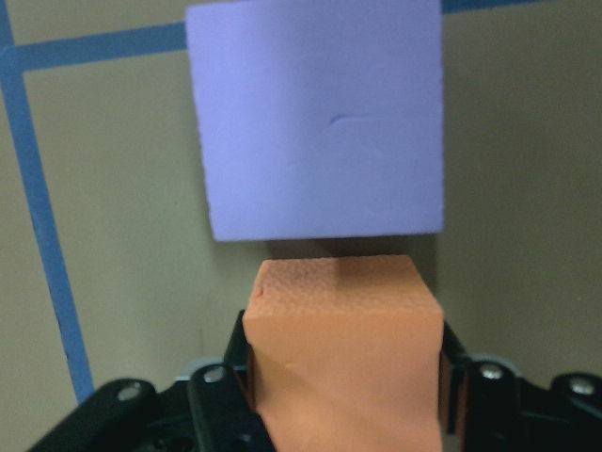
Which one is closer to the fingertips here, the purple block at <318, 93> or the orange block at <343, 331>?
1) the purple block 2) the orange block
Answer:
2)
